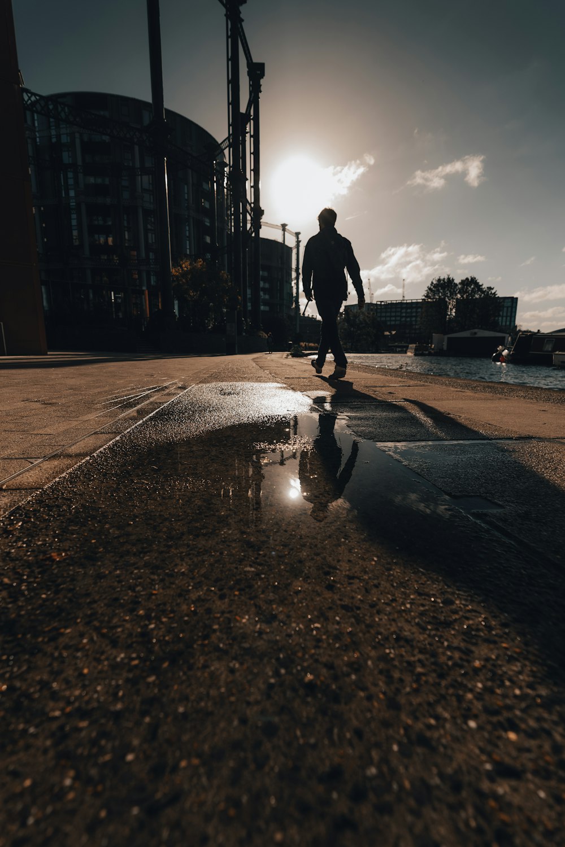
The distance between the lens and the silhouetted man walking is 4.91m.
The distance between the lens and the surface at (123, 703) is 2.23m.
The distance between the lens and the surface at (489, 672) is 2.27m.
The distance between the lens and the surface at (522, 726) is 2.22m.
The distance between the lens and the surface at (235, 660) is 2.27m.
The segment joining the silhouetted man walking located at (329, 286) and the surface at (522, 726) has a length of 4.02m.
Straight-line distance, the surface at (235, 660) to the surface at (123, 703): 0.57m.
